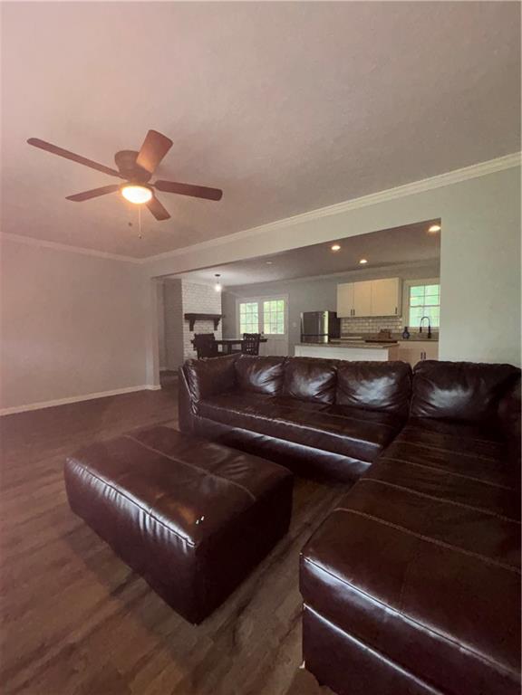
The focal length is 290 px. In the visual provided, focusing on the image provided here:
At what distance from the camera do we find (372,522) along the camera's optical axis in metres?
1.00

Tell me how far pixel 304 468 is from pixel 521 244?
94.5 inches

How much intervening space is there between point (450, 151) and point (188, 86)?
1.92m

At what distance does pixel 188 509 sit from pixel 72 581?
756 mm

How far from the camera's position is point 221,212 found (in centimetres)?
323

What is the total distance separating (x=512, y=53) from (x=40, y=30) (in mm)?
2153

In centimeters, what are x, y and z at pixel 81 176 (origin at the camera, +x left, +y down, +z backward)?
(152, -144, -245)

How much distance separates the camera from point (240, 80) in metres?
1.51

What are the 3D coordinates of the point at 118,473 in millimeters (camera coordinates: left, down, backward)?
(735, 651, -1494)

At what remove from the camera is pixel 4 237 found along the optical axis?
3.90 m

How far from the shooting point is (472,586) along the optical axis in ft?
2.46

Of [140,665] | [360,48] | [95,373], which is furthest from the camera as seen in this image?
[95,373]

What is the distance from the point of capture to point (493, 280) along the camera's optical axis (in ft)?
7.98

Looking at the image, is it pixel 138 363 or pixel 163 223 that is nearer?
pixel 163 223

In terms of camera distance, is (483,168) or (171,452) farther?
(483,168)

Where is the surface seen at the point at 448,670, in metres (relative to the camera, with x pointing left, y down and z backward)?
(-0.44, 0.75, -0.67)

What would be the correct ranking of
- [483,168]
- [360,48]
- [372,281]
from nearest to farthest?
[360,48] < [483,168] < [372,281]

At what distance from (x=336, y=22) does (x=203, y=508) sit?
6.96 ft

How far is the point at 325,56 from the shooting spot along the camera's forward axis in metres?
1.39

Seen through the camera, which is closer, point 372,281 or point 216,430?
point 216,430

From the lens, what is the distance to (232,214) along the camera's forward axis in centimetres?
332

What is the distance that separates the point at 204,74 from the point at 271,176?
3.57ft

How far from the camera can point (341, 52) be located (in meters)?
1.36
